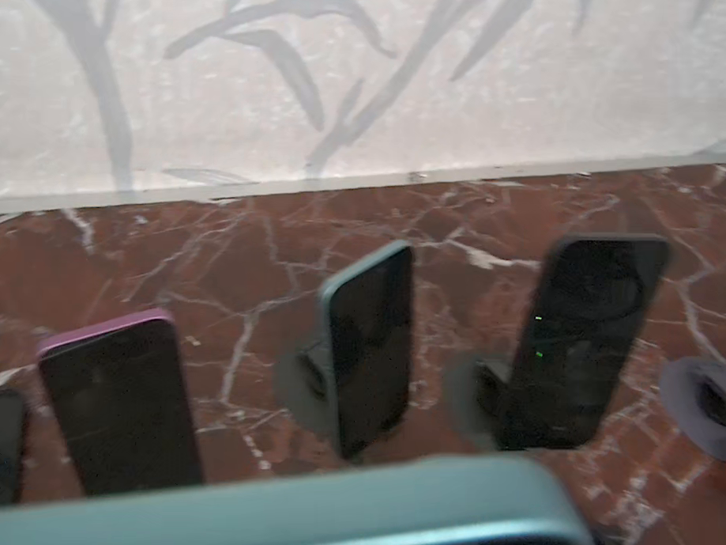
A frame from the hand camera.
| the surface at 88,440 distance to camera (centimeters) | 26.4 |
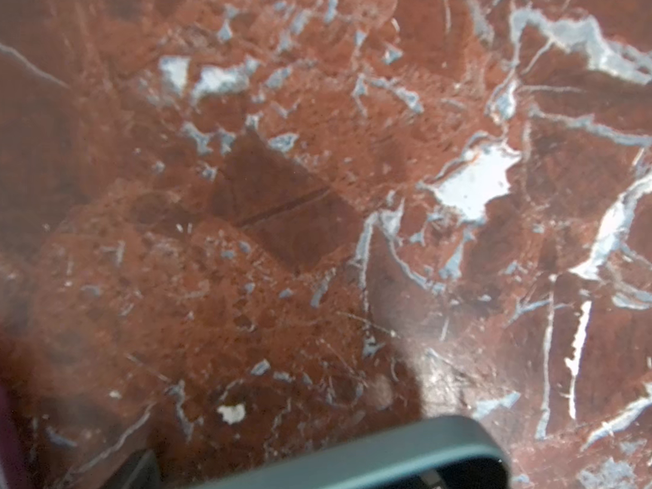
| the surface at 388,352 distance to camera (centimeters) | 10.1 |
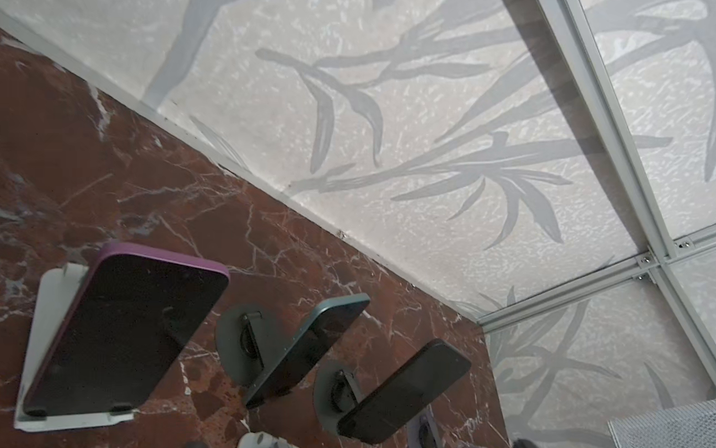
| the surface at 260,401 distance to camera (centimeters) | 36.2 |
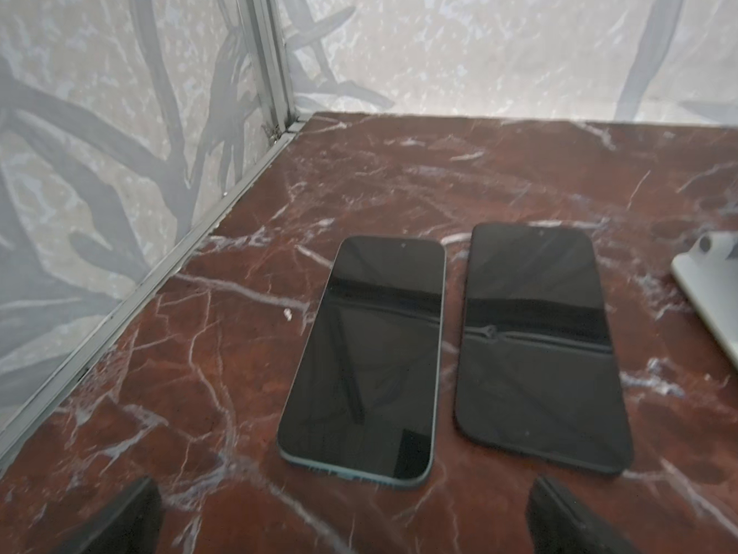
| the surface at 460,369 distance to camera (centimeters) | 18.8 |
